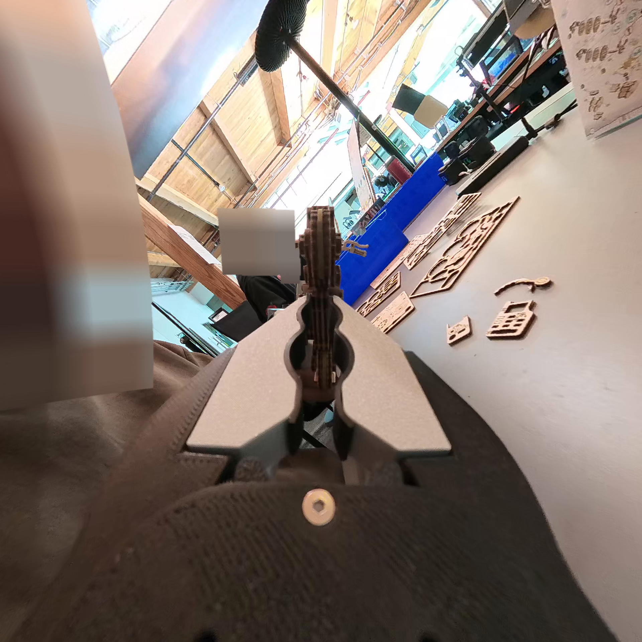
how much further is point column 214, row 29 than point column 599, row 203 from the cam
175.9cm.
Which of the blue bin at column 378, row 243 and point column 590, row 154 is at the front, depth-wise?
Point column 590, row 154.
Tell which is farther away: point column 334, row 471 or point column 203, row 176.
Point column 203, row 176.
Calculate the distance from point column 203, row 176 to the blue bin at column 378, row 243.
510.9cm.
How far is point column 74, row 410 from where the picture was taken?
21.0cm.
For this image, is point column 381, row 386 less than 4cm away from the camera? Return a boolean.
False
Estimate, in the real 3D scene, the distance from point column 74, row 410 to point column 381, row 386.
25.3cm.
